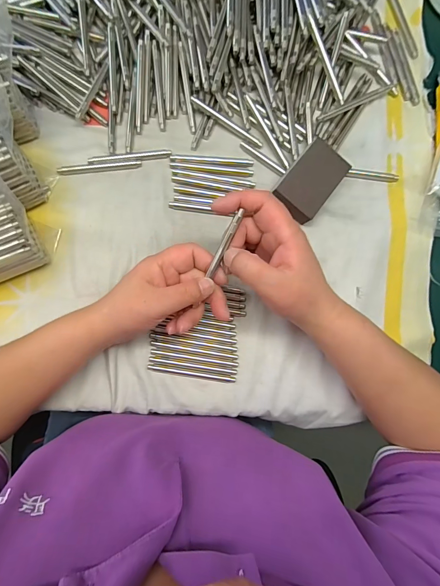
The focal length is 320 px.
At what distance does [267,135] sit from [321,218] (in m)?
0.112

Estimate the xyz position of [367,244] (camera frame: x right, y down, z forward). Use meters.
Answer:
(0.158, -0.049, 0.376)

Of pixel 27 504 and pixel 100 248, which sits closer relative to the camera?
pixel 27 504

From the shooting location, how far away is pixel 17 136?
341mm

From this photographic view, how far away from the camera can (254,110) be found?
15.21 inches

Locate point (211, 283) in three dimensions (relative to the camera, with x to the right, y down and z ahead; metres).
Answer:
(-0.009, -0.006, 0.276)

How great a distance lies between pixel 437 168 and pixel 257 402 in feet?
1.038

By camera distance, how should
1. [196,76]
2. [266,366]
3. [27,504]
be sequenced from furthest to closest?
[196,76] → [266,366] → [27,504]

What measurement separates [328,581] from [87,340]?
246 mm

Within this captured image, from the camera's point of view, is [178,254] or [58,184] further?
[58,184]

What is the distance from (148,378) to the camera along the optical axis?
32.6 cm

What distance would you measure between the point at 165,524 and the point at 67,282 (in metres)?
0.255

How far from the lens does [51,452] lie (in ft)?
0.804

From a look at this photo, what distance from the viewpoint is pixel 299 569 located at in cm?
19.6

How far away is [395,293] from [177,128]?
12.10 inches

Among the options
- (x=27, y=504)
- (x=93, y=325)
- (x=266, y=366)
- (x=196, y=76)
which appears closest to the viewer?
(x=27, y=504)

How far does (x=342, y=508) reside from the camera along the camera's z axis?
235 mm

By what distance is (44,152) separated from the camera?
0.372 meters

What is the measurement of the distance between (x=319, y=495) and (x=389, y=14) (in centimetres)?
53.4

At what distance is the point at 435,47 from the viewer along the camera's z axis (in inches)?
17.35

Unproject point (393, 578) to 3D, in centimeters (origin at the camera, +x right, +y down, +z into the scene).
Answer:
(10.5, 17.5, 18.8)

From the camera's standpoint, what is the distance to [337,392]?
349mm

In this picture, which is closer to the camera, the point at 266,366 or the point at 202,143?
the point at 266,366
